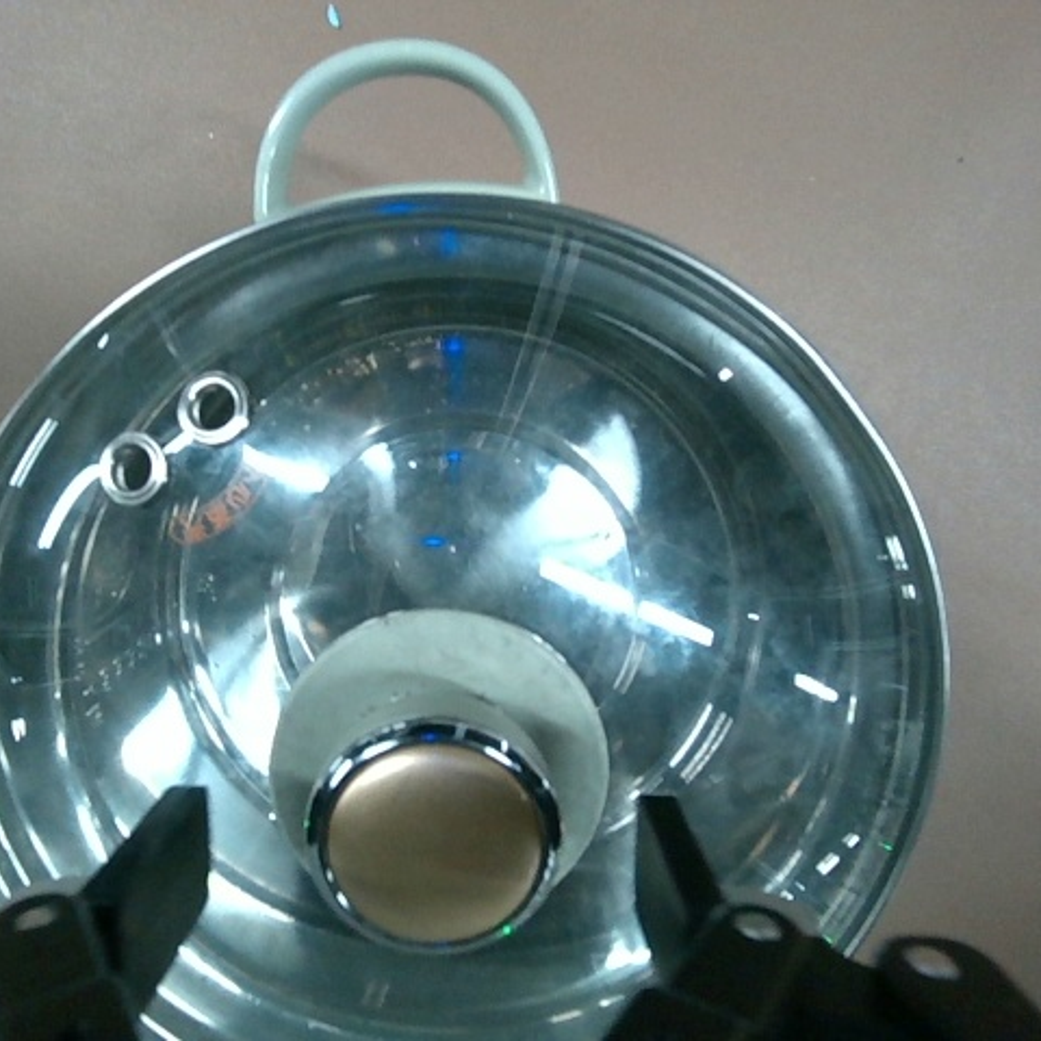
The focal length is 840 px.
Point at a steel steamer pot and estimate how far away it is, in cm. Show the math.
Position in the image: (495, 590)
Edge pixels: (163, 985), (758, 305)
Span in pixels = sqrt((758 - 163)^2 + (985 - 305)^2) = 904 px
True span ≈ 22.2 cm
Distance from the camera = focal length * true span / span in pixels = 840 * 22.2 / 904 = 20.6 cm
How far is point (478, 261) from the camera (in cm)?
18.7
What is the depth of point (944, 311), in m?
0.31
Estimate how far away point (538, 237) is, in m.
0.18
